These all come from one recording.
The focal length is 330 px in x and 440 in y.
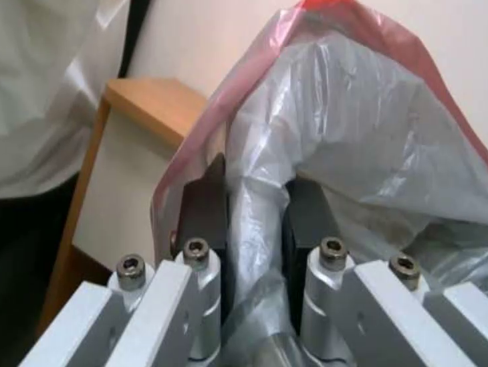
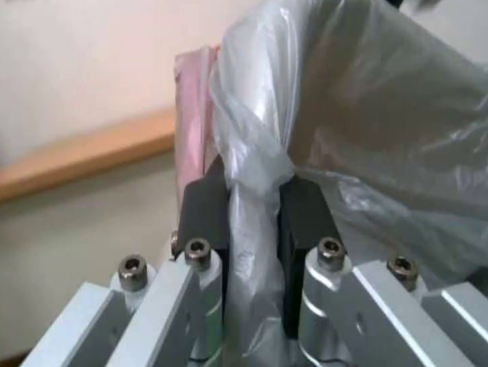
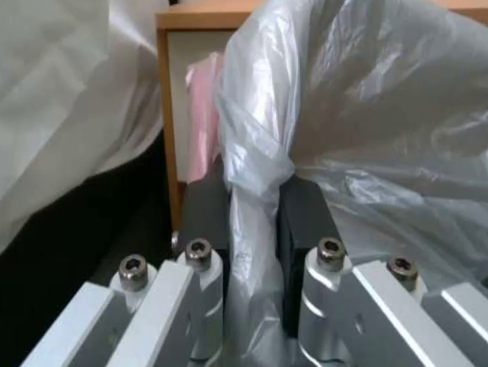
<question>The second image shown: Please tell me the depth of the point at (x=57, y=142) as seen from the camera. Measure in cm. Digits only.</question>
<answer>64.7</answer>
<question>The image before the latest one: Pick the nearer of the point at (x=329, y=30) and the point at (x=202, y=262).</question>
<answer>point at (x=202, y=262)</answer>
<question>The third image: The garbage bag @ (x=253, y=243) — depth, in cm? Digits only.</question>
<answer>10.6</answer>
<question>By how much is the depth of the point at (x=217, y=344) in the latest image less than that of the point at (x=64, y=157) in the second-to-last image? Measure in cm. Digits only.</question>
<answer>28.9</answer>
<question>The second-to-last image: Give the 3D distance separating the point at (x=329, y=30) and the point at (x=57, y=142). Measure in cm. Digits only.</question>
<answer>66.4</answer>
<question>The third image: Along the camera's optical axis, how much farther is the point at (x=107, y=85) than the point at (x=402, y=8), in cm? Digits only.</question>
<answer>25.5</answer>
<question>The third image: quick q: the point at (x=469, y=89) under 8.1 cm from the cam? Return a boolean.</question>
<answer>False</answer>
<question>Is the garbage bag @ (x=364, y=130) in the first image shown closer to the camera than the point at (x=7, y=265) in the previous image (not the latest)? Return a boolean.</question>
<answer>True</answer>
